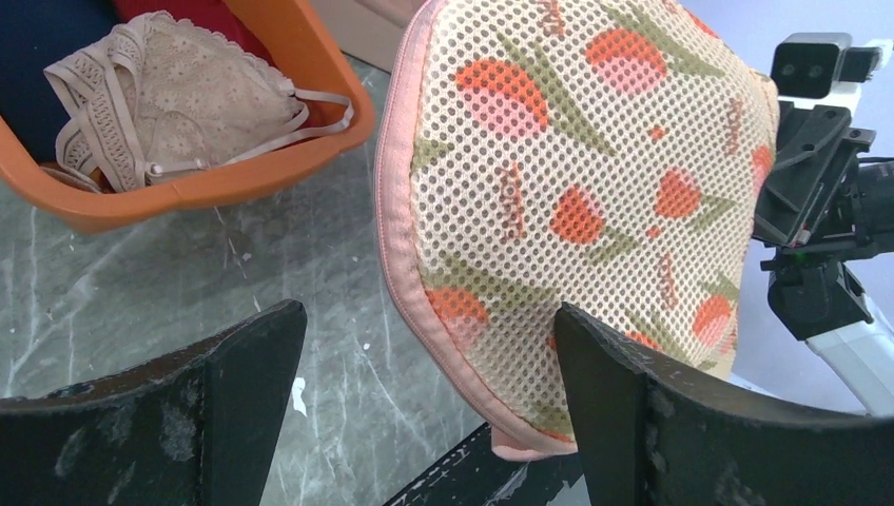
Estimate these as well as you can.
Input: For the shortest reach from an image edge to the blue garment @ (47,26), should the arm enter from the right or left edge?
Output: Left
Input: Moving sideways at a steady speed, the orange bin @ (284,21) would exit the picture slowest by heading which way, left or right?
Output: Right
